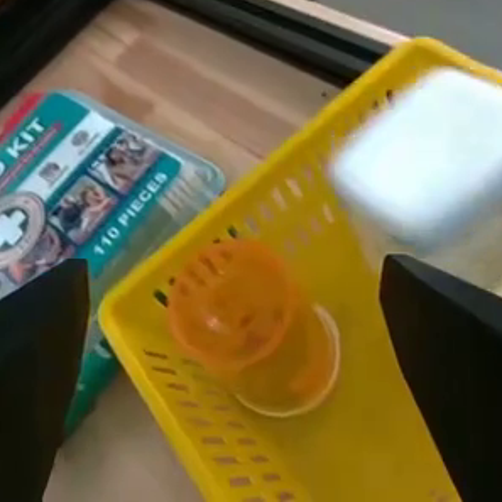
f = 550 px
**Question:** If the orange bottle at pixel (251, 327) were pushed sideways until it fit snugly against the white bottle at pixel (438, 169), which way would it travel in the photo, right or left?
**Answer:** right

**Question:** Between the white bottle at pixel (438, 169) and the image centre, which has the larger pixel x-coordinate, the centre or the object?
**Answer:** the object

